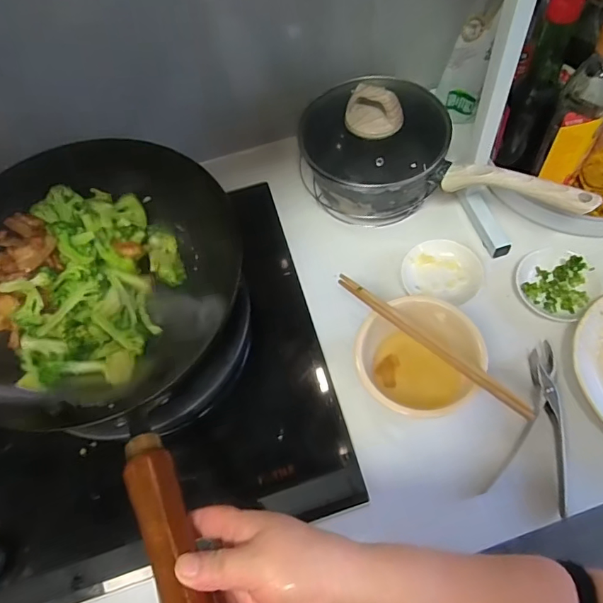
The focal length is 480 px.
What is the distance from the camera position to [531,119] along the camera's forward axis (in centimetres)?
54.6

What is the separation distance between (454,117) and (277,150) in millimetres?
266

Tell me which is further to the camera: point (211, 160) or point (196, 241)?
point (211, 160)

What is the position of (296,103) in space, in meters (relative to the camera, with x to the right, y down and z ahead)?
(-0.006, -0.283, 0.675)

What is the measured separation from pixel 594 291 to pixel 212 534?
48.8cm

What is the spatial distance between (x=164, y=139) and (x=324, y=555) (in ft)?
1.854

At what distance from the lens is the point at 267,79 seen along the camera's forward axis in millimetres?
665

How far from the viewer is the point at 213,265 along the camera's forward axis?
20.81 inches

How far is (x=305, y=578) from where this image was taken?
28.7 centimetres

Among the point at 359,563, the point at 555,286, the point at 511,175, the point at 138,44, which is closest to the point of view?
the point at 359,563

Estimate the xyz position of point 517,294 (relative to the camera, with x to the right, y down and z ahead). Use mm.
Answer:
(261, -9, 559)

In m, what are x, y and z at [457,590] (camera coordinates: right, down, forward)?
(0.096, 0.177, 0.291)

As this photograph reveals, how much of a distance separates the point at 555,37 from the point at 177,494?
1.768 feet

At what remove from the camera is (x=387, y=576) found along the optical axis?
0.950 ft

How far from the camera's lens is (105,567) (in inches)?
19.11

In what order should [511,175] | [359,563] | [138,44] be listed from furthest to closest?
1. [138,44]
2. [511,175]
3. [359,563]

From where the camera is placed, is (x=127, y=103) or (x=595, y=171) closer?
(x=595, y=171)

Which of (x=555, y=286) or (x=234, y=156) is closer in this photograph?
(x=555, y=286)

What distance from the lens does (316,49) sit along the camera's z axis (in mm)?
639

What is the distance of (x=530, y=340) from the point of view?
534 mm

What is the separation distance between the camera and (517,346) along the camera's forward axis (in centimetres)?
53.7

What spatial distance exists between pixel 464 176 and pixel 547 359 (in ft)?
0.744

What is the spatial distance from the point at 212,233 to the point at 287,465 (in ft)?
0.849
